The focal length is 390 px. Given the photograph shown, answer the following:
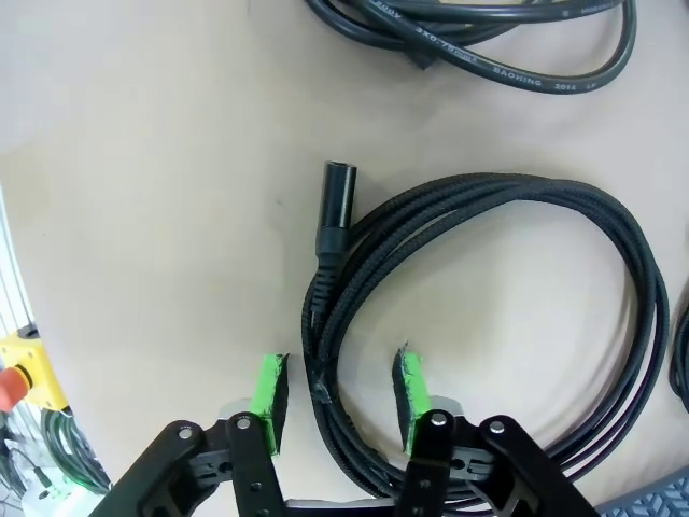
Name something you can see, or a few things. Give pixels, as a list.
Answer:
- braided cable (486, 192)

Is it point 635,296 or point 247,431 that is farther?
point 635,296

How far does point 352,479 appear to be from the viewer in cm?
16.6

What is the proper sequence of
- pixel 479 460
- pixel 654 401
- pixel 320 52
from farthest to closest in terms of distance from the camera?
pixel 654 401 → pixel 320 52 → pixel 479 460

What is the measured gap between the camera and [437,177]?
140mm

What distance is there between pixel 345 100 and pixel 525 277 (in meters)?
0.10

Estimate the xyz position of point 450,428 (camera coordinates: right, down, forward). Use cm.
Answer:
(2.9, 4.4, 9.7)

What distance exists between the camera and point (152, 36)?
12.8 centimetres

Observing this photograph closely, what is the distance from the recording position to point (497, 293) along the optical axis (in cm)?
15.0

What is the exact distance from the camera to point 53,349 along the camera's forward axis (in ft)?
0.57

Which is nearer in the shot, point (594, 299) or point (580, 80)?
point (580, 80)

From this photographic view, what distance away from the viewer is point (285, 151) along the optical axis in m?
0.14

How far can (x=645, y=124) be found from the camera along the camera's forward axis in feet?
0.41

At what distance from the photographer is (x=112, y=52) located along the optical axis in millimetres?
130

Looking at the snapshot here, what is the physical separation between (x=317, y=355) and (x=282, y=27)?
12.7cm

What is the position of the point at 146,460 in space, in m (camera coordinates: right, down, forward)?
(-0.050, 0.049, 0.080)

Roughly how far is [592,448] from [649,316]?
8.0cm

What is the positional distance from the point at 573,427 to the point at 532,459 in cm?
11.7
